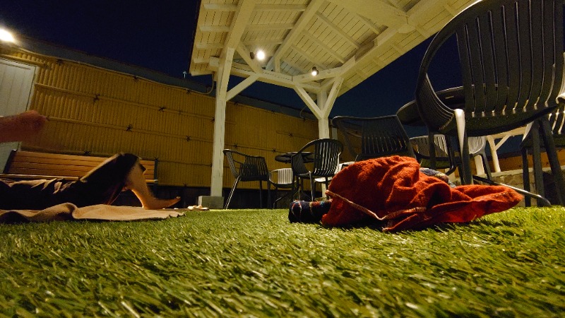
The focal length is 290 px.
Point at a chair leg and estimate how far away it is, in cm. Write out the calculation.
Position in the image: (537, 160)
Opposite edges: (534, 121), (539, 203)
Size in the image = √((539 - 534)² + (203 - 121)²) = 82 px
Real size ≈ 36.8 cm
Distance from the camera = focal length × real size / size in the image = 290 × 36.8 / 82 = 130.1 cm
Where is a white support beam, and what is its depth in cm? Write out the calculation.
Position in the image: (219, 121)
Opposite edges: (214, 195), (225, 49)
Size in the image = √((225 - 214)² + (195 - 49)²) = 146 px
Real size ≈ 213.2 cm
Distance from the camera = focal length × real size / size in the image = 290 × 213.2 / 146 = 423.5 cm
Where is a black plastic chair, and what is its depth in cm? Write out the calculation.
Position in the image: (373, 136)
Opposite edges: (332, 124), (411, 145)
Size in the image = √((411 - 332)² + (145 - 124)²) = 82 px
Real size ≈ 47.8 cm
Distance from the camera = focal length × real size / size in the image = 290 × 47.8 / 82 = 169.0 cm
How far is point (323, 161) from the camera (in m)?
2.461
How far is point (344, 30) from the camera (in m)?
4.537
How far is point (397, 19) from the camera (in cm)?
372.2
